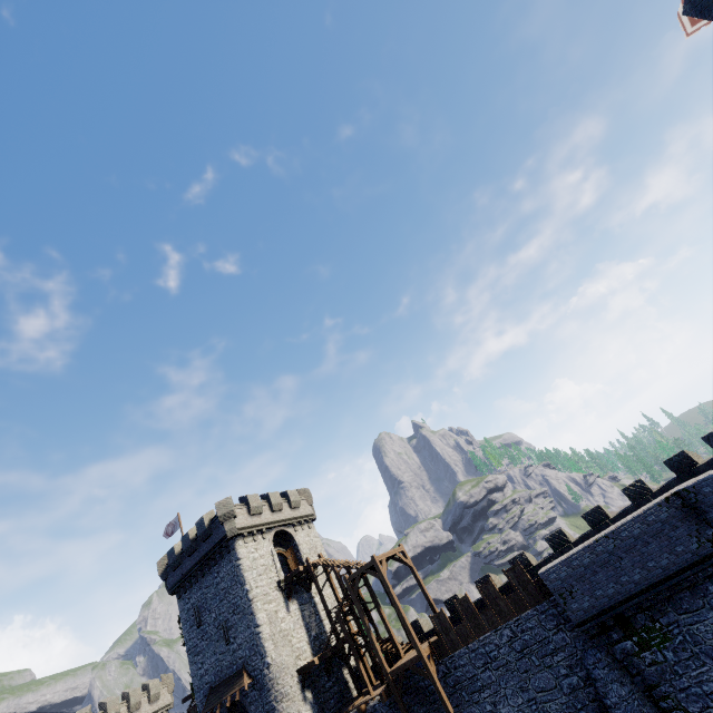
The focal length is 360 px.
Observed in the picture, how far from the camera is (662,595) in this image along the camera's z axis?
55.6 ft

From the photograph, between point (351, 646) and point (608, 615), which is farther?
point (351, 646)

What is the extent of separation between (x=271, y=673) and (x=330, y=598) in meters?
8.23

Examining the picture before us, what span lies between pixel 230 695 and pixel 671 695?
88.6ft

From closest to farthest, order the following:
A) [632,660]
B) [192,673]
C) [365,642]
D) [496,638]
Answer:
[632,660], [496,638], [365,642], [192,673]

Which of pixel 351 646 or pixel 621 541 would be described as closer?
pixel 621 541

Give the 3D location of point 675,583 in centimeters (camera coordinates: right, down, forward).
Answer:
(1500, 1065, 1675)

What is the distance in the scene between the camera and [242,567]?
28938 millimetres

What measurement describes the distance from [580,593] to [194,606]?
99.3 ft

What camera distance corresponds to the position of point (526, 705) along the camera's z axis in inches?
760

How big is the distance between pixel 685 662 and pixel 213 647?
101 feet

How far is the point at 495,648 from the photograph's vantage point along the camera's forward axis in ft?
67.9

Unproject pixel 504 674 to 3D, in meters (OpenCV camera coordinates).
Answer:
(8.35, 18.00, 20.17)

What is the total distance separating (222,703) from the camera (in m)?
27.0

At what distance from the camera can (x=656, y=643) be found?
16969mm

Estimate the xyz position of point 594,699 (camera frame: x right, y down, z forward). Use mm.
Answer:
(11884, 17117, 17812)

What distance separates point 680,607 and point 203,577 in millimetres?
32986

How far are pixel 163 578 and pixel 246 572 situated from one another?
10762 mm

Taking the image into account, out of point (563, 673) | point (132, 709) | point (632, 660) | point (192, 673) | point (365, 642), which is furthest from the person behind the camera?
point (132, 709)

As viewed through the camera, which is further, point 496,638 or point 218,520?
point 218,520

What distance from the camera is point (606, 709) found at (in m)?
17.4

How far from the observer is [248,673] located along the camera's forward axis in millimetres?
26094

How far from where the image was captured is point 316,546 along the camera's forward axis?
35688 millimetres
